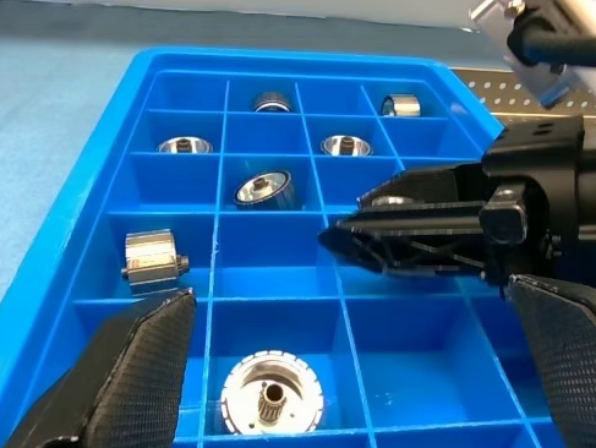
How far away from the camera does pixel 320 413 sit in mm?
163

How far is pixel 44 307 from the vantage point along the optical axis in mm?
153

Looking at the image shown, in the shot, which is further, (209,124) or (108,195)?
(209,124)

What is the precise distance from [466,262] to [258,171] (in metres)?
0.14

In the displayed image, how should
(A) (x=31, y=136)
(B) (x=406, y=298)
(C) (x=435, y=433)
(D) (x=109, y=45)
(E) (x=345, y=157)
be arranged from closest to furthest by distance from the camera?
(C) (x=435, y=433) → (B) (x=406, y=298) → (E) (x=345, y=157) → (A) (x=31, y=136) → (D) (x=109, y=45)

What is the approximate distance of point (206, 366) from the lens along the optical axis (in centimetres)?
16.2

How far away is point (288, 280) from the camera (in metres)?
0.24

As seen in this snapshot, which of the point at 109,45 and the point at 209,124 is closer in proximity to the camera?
the point at 209,124

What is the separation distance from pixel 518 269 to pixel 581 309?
78mm

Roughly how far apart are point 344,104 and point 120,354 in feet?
1.02

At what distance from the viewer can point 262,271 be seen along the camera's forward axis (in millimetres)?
241

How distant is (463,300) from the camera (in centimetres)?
19.1

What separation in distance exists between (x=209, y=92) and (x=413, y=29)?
0.37 m

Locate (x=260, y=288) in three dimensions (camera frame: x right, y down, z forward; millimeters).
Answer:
(-18, 31, 233)

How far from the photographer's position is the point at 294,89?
0.35 m

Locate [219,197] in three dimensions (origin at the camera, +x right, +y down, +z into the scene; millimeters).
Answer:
(-37, -13, 232)

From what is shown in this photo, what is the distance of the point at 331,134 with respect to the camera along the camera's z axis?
31.3 cm

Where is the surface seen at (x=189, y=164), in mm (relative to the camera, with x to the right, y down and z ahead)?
(-59, -32, 264)

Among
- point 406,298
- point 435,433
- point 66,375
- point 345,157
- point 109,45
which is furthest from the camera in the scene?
point 109,45

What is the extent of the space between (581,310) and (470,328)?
11.4 cm

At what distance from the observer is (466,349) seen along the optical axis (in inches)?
7.37

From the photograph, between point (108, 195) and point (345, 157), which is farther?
point (345, 157)

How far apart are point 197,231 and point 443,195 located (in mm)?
113
